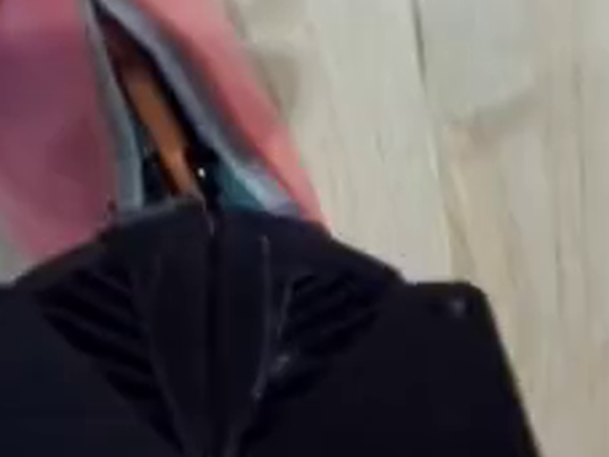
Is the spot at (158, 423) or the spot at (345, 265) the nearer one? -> The spot at (158, 423)
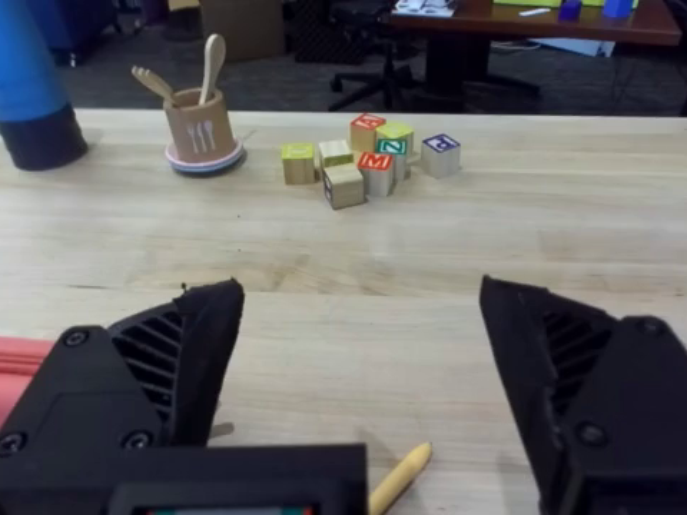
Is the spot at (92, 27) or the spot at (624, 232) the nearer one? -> The spot at (624, 232)
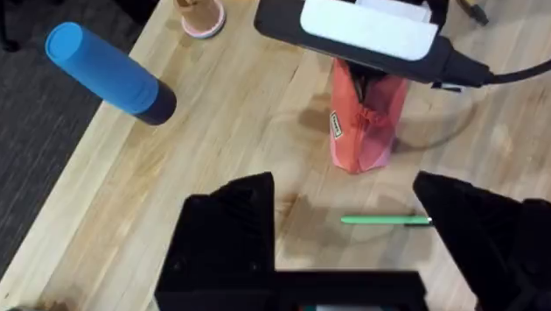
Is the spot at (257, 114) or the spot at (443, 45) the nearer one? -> The spot at (443, 45)
